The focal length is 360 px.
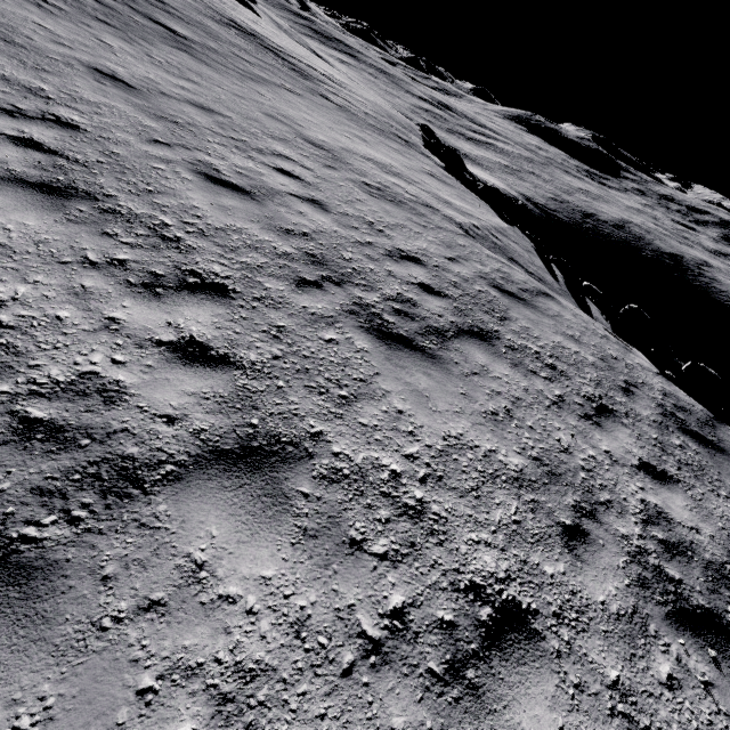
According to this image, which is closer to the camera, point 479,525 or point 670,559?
point 479,525

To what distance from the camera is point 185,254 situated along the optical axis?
14.1 feet

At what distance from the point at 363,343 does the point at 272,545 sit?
2529mm

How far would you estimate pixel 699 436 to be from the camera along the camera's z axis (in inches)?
251

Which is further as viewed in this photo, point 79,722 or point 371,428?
point 371,428

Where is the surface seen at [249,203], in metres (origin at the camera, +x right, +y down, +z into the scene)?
(-1.88, -2.62, 5.92)

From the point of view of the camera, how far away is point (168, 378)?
119 inches

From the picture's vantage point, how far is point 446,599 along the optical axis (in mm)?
2605

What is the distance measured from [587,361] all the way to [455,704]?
20.2ft

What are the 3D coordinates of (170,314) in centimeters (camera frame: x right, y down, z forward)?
(-188, -49, 353)

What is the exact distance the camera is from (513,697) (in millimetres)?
2328

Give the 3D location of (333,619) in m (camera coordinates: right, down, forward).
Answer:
(-0.19, 1.57, 2.25)

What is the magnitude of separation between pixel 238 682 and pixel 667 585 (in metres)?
3.96

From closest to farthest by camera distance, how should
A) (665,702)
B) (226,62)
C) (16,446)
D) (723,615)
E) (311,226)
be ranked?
(16,446)
(665,702)
(723,615)
(311,226)
(226,62)

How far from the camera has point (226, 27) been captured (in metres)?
17.9

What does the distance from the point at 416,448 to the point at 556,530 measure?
1.52 m

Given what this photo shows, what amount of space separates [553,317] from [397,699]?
290 inches

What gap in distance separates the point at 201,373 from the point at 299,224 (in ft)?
12.5

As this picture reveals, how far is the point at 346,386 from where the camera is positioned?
12.3 feet

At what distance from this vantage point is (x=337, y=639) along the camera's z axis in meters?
2.18

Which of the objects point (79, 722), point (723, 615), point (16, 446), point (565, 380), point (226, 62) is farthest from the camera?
point (226, 62)

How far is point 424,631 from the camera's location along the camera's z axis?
2.40 metres

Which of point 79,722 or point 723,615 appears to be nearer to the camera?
point 79,722
